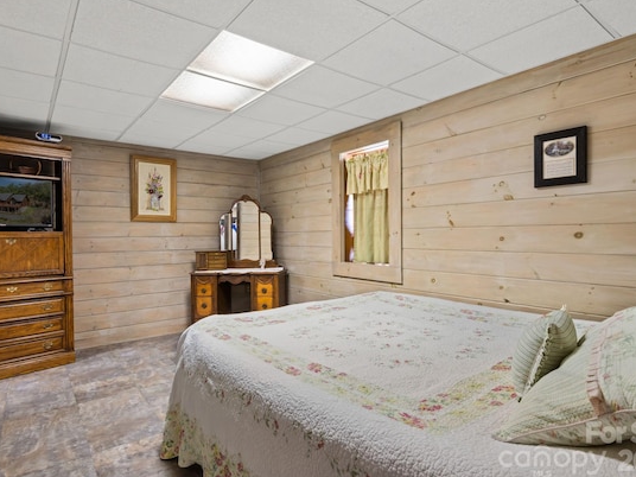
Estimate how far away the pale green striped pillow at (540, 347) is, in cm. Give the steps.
Edges: (511, 374), (573, 320)
Actual span: about 24.9 cm
Span in the image = sqrt((573 - 511)^2 + (374 - 320)^2) = 82 px
Focal length: about 380 px
Distance = focal length * actual span / span in the image = 380 * 24.9 / 82 = 115.4 cm
